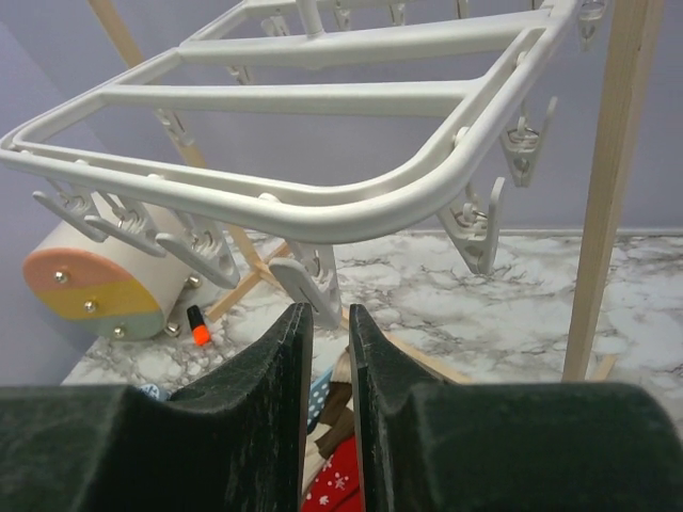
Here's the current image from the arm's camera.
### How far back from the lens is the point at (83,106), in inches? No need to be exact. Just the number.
12

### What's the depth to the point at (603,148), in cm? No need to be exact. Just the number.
20

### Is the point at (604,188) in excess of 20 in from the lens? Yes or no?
No

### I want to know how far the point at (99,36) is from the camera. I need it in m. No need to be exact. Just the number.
0.72

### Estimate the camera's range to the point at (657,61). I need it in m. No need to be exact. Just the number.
0.50

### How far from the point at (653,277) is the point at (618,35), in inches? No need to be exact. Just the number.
22

